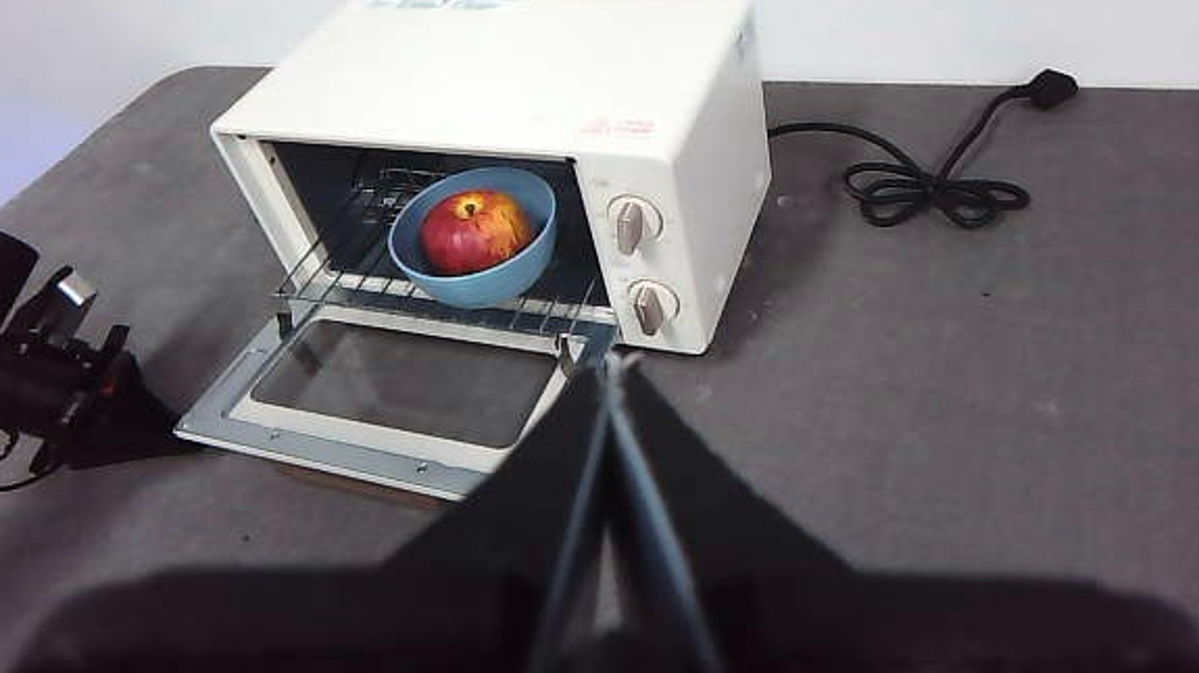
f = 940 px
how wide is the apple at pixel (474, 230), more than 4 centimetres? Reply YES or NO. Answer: YES
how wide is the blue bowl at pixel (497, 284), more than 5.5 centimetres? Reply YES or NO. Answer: YES
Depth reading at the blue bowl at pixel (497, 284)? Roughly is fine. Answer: 62 centimetres
